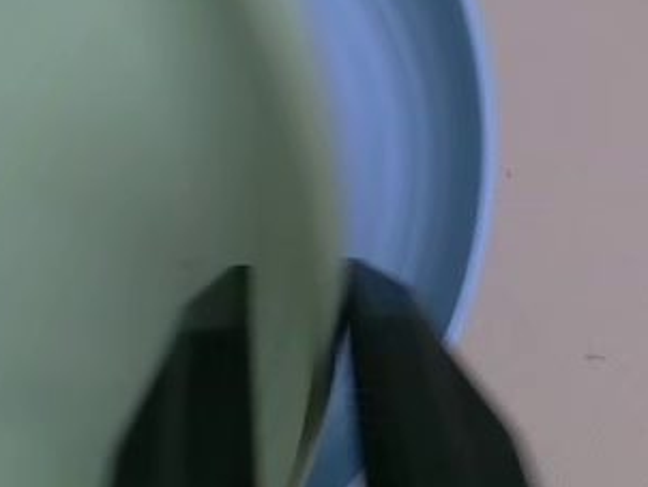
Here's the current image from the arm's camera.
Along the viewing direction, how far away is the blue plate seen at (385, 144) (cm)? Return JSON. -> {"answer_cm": 19.7}
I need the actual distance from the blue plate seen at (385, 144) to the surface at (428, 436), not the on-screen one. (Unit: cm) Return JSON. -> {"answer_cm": 11.3}
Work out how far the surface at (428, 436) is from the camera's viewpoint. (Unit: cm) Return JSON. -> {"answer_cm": 9.3}
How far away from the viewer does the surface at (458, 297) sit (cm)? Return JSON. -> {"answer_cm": 18.1}
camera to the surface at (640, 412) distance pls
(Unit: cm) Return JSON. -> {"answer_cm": 17.8}
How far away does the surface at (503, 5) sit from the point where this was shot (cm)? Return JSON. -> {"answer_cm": 20.2}
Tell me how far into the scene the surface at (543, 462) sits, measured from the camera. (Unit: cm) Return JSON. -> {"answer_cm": 18.0}
